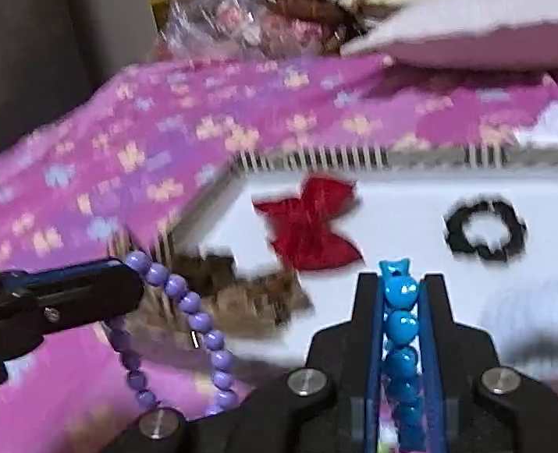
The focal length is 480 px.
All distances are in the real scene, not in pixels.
A straight line from pixel [204, 22] to pixel [320, 260] would be 844 mm long.
From the lens, pixel [190, 146] is about 604 mm away.
In camera coordinates, pixel [310, 87] has a depth of 698 mm.
As the crow flies, pixel [290, 327] to pixel [190, 146] is 362 mm.
In this image, the depth of pixel [204, 22] is roughly 1003 mm.
The distance separating pixel [5, 18] and pixel [310, 87] is roughly 1121 mm.
Seen from the camera, pixel [5, 18] lies at a depth of 1200 mm.
The camera is separated from pixel [320, 260] by 337 mm.
